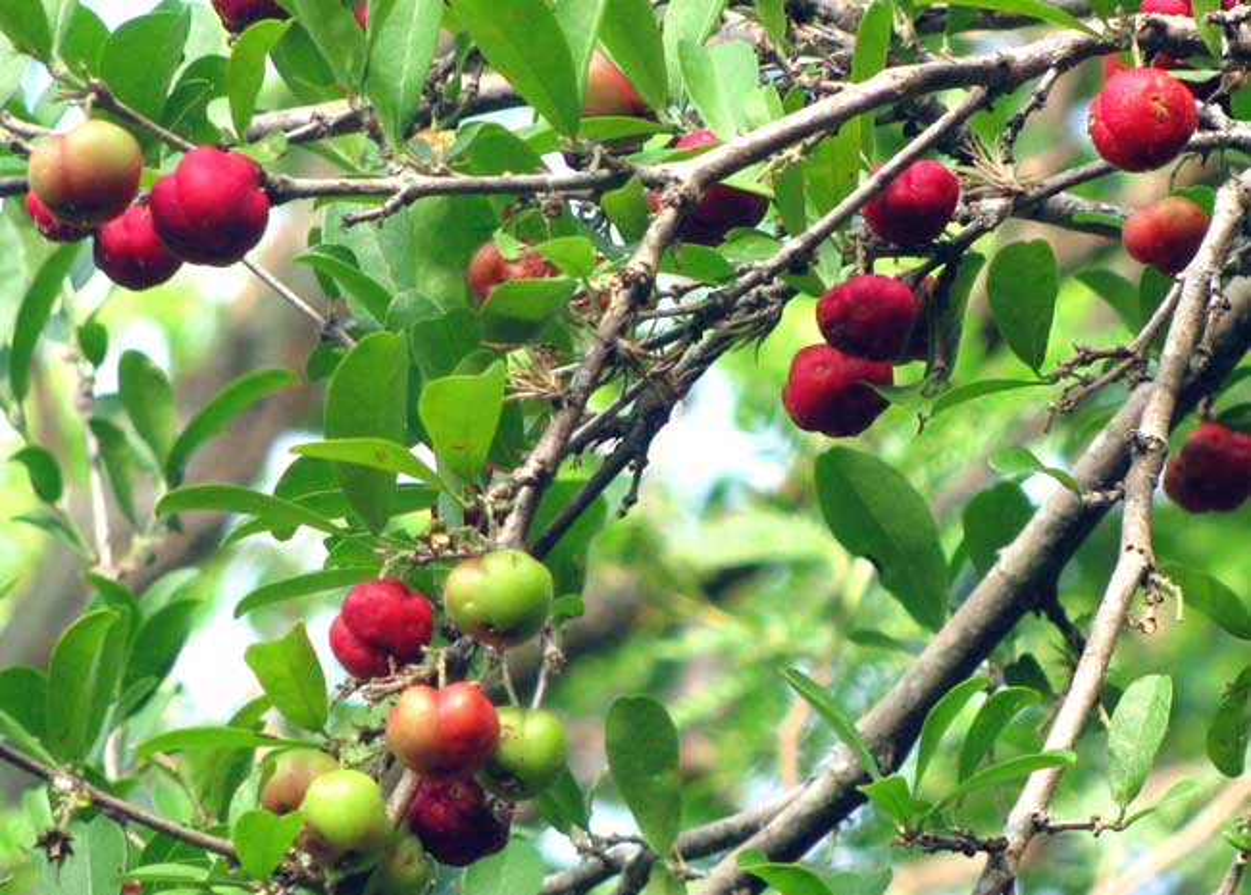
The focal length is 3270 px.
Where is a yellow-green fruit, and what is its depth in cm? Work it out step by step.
Position in the image: (87, 172)
Edges: (31, 187), (141, 158)
Span in pixels = √((141 − 31)² + (187 − 158)²) = 114 px
Physical span ≈ 2.1 cm
Depth = focal length × physical span / span in pixels = 3270 × 2.1 / 114 = 60.2 cm
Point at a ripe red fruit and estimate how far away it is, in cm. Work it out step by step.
Position in the image: (210, 206)
Edges: (183, 258), (237, 153)
Span in pixels = √((237 − 183)² + (258 − 153)²) = 118 px
Physical span ≈ 2.2 cm
Depth = focal length × physical span / span in pixels = 3270 × 2.2 / 118 = 61.0 cm
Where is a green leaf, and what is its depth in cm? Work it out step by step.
Position in the image: (370, 416)
Edges: (370, 530), (374, 333)
Span in pixels = √((374 − 370)² + (530 − 333)²) = 197 px
Physical span ≈ 3.7 cm
Depth = focal length × physical span / span in pixels = 3270 × 3.7 / 197 = 61.4 cm
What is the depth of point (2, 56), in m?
0.668
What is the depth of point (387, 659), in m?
0.599
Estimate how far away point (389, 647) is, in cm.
59.6
